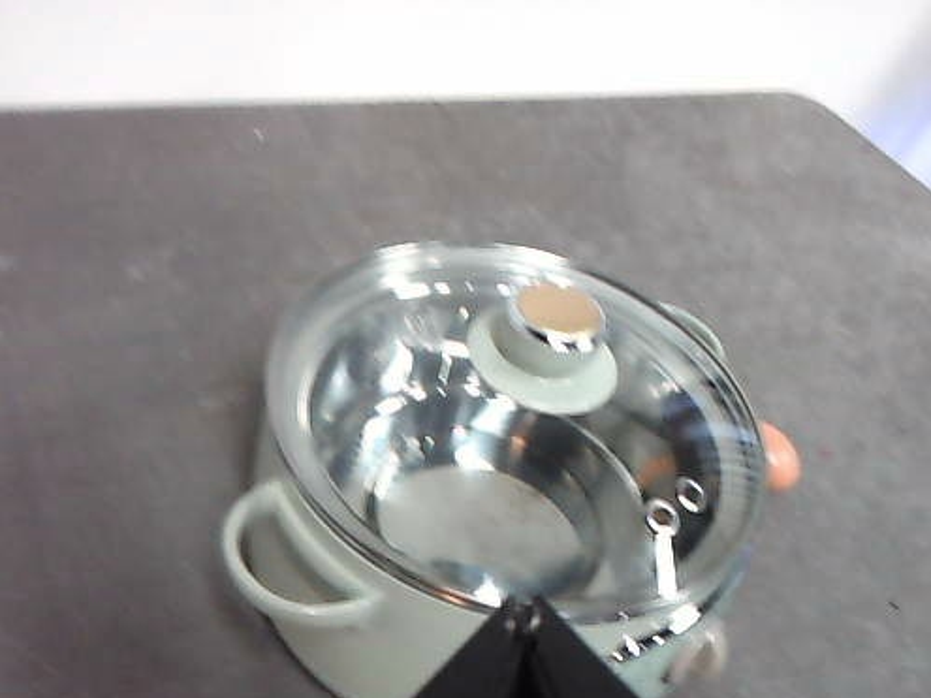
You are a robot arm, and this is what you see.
camera to the lid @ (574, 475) distance pls
Its depth is about 20.4 in.
How far laterally do the gripper fingers have to travel to be aligned with the lid?
Maybe 1.2 in to the right.
